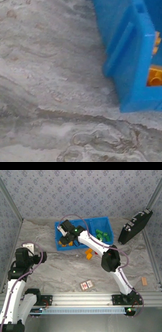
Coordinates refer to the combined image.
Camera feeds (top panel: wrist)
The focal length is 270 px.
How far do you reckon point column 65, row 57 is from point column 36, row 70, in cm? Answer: 4.4 cm or so.
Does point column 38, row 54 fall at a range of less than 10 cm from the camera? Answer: no
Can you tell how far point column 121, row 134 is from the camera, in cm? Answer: Approximately 32.0 cm.
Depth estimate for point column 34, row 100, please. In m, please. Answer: Estimated at 0.320 m.
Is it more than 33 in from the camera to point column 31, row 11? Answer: no
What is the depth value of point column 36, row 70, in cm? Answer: Looks like 34.1 cm.
